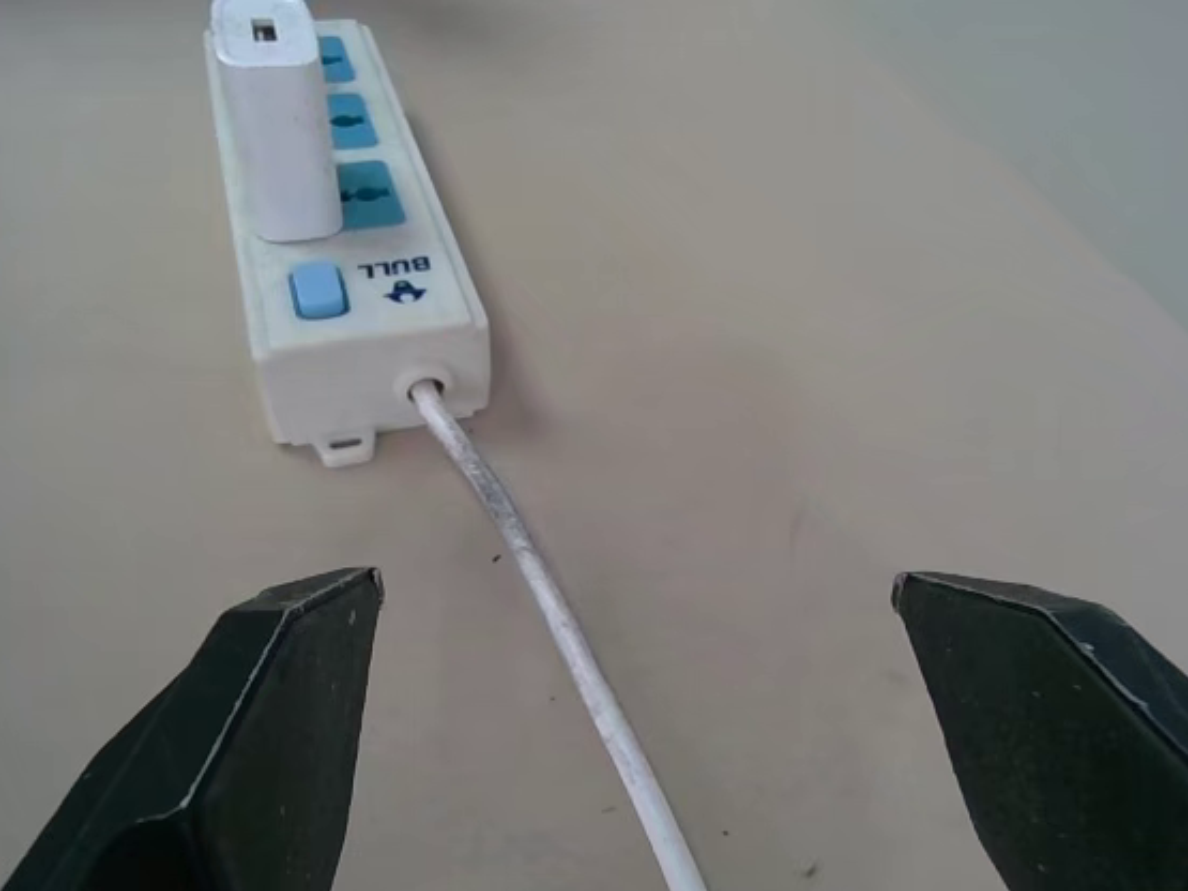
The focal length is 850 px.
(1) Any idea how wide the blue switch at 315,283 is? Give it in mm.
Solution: 12 millimeters.
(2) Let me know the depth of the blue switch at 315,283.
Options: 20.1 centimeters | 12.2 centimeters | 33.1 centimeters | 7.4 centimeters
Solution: 20.1 centimeters
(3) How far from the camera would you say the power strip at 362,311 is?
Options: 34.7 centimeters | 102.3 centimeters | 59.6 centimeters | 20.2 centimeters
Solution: 20.2 centimeters
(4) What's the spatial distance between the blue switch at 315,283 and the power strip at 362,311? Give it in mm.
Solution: 13 millimeters.
